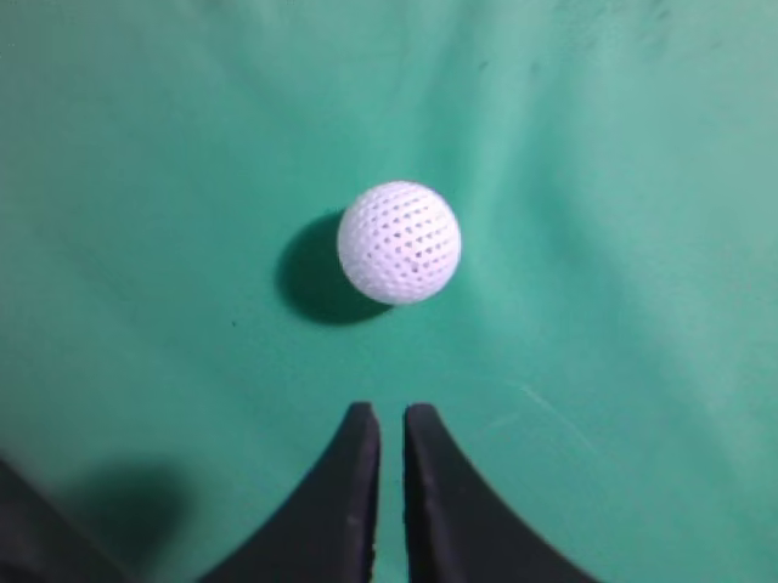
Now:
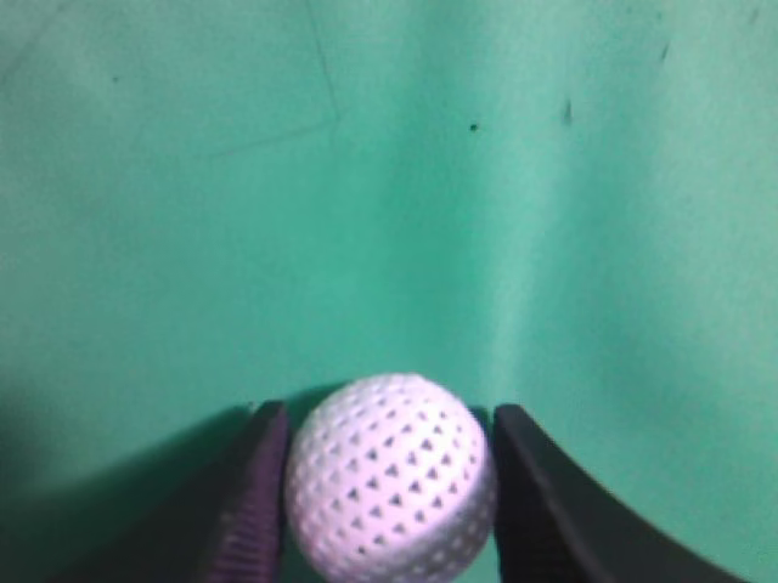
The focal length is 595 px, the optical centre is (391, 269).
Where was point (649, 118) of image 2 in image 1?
[594, 75]
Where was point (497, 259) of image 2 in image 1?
[491, 147]
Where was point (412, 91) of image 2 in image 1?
[455, 34]
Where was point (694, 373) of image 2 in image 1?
[602, 238]
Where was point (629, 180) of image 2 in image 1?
[577, 110]
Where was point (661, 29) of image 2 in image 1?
[607, 24]
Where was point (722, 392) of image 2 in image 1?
[618, 253]
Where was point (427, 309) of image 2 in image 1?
[442, 171]
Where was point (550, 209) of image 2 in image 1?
[527, 121]
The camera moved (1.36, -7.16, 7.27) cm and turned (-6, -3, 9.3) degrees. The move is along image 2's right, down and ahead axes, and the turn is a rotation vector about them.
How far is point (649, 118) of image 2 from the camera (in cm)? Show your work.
Match in image 1: (594, 75)
Lens distortion: small
Corrected for the turn = (594, 75) rotated by (6, 3, -9.3) degrees = (598, -36)
Parallax in y = -36 - 118 = -154 px
Pixels from centre = -36 - 269 = -305 px
Depth = (focal length * move down - pixels from centre * move ahead) / parallax = (595 * (-7.16) - (-305) * 7.27) / (-154) = (-4260.2 - (-2217.35)) / (-154) = -2042.85 / (-154) = 13.3 cm
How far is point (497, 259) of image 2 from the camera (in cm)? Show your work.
Match in image 1: (491, 147)
Lens distortion: small
Corrected for the turn = (491, 147) rotated by (6, 3, -9.3) degrees = (500, 61)
Parallax in y = 61 - 259 = -198 px
Pixels from centre = 61 - 269 = -208 px
Depth = (focal length * move down - pixels from centre * move ahead) / parallax = (595 * (-7.16) - (-208) * 7.27) / (-198) = (-4260.2 - (-1512.16)) / (-198) = -2748.04 / (-198) = 13.9 cm
